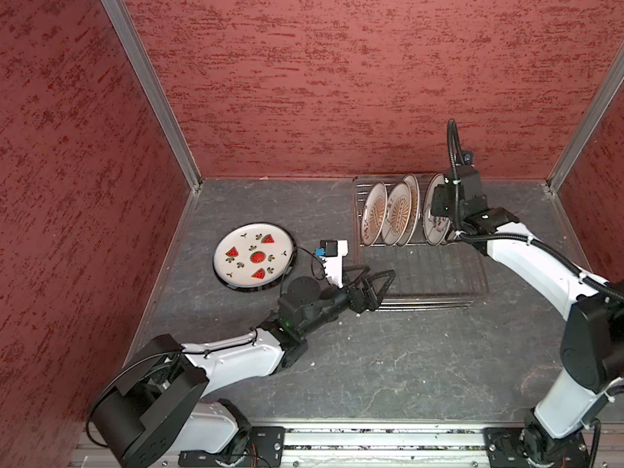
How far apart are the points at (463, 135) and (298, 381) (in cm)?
81.7
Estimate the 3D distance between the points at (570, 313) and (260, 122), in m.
0.933
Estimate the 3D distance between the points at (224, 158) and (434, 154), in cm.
67.8
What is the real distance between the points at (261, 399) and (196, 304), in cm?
30.2
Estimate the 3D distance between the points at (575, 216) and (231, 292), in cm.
104.8
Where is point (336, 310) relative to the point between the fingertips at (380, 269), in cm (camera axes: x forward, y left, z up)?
-7.7, 8.7, -6.6
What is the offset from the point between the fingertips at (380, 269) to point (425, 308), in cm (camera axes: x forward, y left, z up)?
15.2, -12.1, -11.8
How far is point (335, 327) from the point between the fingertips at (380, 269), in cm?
23.1
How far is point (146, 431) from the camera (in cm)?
41.8
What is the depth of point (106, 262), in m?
0.839
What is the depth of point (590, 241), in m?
1.108
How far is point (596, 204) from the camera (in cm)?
108.5
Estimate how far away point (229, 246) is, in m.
1.033
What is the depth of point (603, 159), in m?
1.051
